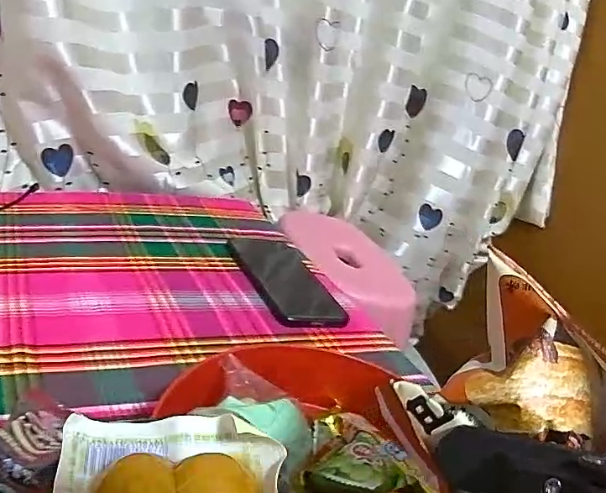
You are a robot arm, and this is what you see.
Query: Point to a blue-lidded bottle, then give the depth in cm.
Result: I can't find the blue-lidded bottle in this picture.
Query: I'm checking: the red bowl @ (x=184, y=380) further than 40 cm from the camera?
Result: No
